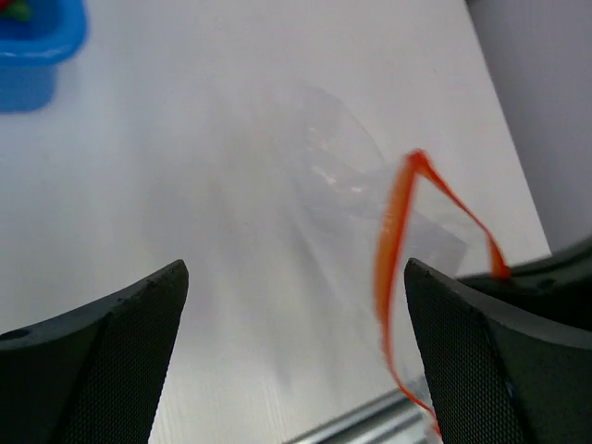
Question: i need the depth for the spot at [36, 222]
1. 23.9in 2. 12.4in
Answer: 2

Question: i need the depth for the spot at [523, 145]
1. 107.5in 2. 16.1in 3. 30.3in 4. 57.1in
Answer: 3

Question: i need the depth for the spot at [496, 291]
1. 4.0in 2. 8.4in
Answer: 2

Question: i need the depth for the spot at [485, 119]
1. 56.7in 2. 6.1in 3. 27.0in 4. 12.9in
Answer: 3

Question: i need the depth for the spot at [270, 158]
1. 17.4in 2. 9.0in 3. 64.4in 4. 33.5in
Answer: 1

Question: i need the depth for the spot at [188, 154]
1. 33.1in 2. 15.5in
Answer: 2

